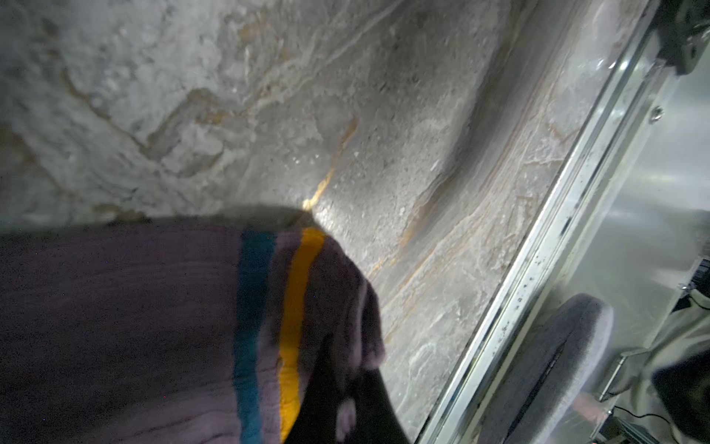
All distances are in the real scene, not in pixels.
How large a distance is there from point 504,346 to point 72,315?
10.51 inches

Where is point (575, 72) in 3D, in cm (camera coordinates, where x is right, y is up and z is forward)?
(14.3, 8.0, 15.6)

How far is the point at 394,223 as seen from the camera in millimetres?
126

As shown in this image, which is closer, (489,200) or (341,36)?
(341,36)

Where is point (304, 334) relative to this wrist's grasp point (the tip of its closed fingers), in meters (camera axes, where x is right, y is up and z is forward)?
(-0.018, 0.001, 0.012)

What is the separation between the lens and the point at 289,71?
87 millimetres

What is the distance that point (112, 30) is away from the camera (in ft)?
0.218

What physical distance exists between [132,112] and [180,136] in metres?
0.012

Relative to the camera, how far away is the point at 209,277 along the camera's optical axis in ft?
0.293

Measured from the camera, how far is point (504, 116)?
13.9 cm

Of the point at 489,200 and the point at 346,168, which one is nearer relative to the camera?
the point at 346,168

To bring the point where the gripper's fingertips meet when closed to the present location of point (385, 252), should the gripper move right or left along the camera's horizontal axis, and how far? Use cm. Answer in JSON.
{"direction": "right", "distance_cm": 1.9}

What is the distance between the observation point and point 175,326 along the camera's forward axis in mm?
88

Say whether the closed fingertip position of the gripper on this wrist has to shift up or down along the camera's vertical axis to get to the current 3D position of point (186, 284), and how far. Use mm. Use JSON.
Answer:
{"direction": "up", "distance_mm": 26}

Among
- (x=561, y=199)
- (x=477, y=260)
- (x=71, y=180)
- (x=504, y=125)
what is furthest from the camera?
(x=561, y=199)

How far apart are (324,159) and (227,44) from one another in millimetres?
46

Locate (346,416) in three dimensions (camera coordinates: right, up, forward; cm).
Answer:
(-0.1, -5.1, 6.6)

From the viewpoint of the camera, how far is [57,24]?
62mm

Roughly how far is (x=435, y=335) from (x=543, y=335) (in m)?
0.098

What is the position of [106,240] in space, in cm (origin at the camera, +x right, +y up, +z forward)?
(-7.4, -0.9, 7.6)

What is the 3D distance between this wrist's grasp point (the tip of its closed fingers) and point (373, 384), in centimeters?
2.2

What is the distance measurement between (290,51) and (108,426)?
135 millimetres

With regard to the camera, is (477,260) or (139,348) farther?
(477,260)

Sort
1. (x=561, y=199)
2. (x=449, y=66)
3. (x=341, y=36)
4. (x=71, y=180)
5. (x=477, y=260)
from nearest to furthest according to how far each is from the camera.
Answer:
(x=71, y=180) < (x=341, y=36) < (x=449, y=66) < (x=477, y=260) < (x=561, y=199)

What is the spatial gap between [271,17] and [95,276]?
0.308 ft

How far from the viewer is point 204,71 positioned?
0.077 m

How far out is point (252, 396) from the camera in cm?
10.6
